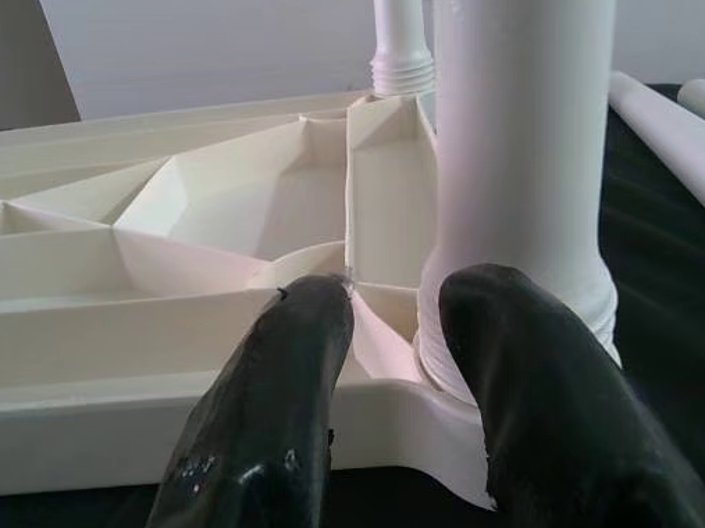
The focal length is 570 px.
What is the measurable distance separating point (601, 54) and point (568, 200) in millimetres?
27

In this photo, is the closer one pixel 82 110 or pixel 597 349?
pixel 597 349

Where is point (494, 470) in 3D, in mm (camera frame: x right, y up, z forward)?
(18, -26, 73)

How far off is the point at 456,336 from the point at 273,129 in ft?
0.699

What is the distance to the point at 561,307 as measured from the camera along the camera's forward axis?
8.1 centimetres

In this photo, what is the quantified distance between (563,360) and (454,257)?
0.052 m

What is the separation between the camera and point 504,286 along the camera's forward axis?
0.293ft

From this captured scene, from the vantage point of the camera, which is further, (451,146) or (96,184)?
(96,184)

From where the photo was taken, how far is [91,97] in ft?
1.741

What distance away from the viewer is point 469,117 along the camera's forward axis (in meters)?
0.103

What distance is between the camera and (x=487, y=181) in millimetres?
106

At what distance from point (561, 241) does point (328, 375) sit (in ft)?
0.190

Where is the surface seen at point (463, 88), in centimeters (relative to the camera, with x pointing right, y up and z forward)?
(2.0, 3.3, 10.2)

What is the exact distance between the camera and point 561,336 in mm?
72

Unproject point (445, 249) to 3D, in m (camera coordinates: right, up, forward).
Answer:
(0.020, 0.003, 0.122)

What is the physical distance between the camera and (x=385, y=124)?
29.1cm

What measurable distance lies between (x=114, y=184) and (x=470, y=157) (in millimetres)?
207

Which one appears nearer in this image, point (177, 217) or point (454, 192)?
point (454, 192)

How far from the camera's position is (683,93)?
1.397 feet

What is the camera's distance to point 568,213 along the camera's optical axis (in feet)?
0.351

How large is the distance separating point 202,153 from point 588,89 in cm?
21.6

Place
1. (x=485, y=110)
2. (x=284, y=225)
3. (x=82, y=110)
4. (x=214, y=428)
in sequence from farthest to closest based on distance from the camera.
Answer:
(x=82, y=110) > (x=284, y=225) > (x=485, y=110) > (x=214, y=428)

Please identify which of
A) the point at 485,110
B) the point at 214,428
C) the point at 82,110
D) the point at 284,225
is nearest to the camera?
the point at 214,428
